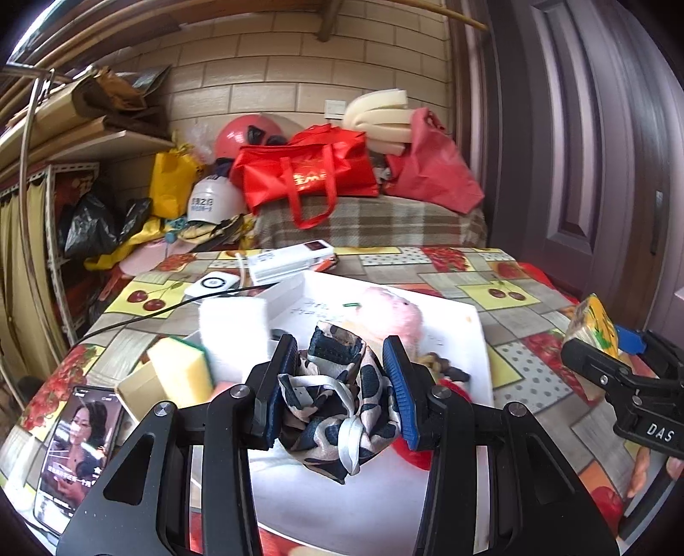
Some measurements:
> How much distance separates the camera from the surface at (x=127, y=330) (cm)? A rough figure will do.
25 cm.
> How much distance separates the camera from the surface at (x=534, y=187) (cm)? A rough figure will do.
73 cm.
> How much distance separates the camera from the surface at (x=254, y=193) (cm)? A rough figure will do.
66 cm.
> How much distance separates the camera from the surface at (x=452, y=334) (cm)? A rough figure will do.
30 cm.
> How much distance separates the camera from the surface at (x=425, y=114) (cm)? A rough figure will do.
64 cm.
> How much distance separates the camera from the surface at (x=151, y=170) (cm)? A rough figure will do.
78 cm.
